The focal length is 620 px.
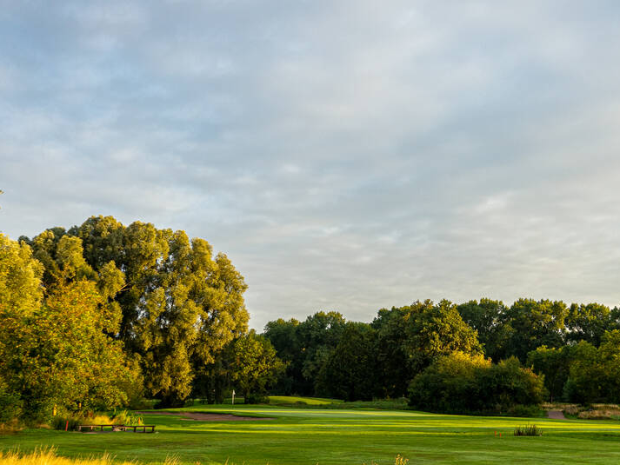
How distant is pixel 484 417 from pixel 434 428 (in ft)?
65.4

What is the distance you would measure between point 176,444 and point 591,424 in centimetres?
2912

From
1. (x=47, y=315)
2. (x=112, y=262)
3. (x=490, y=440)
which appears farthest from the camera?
(x=112, y=262)

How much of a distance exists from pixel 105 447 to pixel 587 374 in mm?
56756

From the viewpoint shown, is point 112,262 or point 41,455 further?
point 112,262

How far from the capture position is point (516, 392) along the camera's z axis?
5527cm

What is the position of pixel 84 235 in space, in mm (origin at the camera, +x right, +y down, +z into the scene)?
(-20736, 523, 61563)

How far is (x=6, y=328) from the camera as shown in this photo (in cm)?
3108

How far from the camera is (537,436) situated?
2855 centimetres

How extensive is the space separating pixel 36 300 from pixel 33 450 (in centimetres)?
2708

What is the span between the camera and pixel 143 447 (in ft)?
74.7

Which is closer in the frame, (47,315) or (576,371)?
(47,315)

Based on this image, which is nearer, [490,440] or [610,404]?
[490,440]

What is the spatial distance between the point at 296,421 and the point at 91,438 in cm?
1709

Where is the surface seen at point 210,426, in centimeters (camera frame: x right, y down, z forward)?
(-575, 1143, 3638)

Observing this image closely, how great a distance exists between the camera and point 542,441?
25.3 metres

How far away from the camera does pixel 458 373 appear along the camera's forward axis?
60.7 metres

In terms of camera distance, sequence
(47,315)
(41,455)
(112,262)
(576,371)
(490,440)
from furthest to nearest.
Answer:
(576,371), (112,262), (47,315), (490,440), (41,455)

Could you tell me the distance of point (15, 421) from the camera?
99.7 feet

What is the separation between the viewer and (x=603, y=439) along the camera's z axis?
2745cm

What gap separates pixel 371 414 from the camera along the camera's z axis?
55334mm

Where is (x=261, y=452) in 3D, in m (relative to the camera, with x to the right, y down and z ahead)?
(-1.59, 7.38, 20.44)

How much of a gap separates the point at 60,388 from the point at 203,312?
32.1 metres
